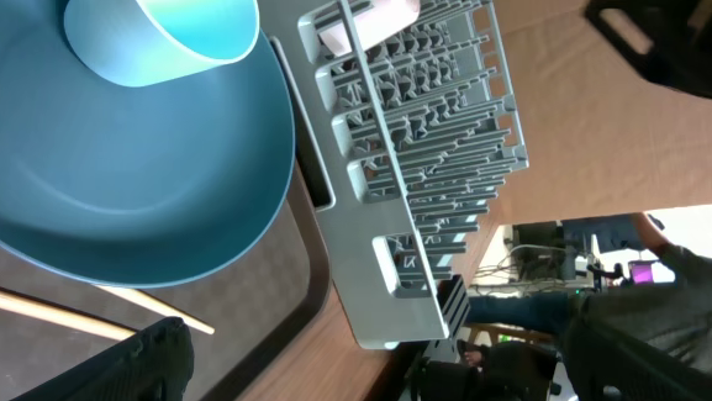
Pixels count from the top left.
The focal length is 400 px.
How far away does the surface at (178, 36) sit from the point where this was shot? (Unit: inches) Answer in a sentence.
The depth is 9.7 inches.
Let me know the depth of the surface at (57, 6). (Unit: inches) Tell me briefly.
About 8.8 inches.
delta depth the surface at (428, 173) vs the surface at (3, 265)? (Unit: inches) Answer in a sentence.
It's 14.5 inches deeper.
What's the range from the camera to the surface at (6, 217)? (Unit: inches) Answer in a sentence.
I'd estimate 7.5 inches.
